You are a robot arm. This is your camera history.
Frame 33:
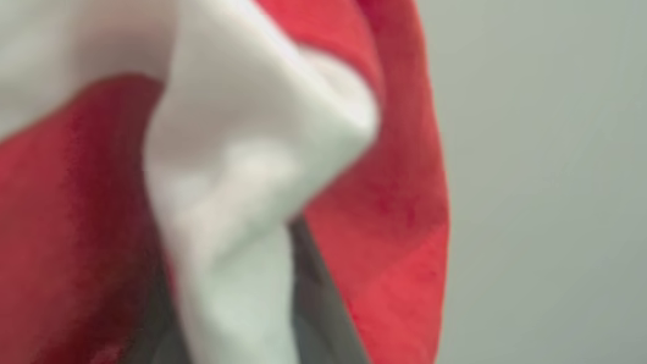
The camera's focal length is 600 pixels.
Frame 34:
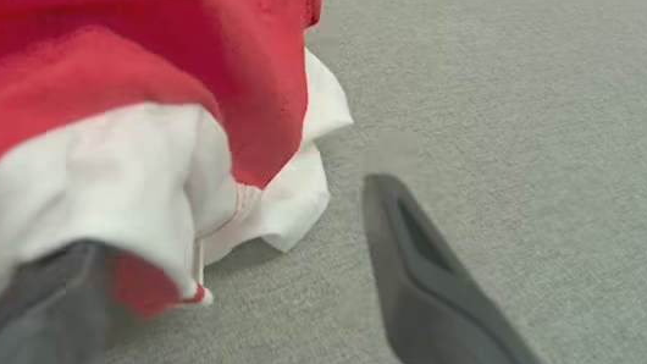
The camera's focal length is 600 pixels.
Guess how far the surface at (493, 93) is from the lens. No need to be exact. 14 inches
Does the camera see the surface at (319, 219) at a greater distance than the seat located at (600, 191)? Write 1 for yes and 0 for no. 0
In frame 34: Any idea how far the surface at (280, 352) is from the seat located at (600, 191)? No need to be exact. 8 inches
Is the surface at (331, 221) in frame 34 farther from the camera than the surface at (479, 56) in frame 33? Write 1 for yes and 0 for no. 0
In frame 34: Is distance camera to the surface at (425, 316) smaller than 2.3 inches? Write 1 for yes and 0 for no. 0
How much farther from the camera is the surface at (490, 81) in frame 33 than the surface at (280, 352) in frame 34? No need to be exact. 17 inches
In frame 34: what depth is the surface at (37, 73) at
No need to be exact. 3 inches
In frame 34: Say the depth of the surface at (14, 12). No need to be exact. 3 inches
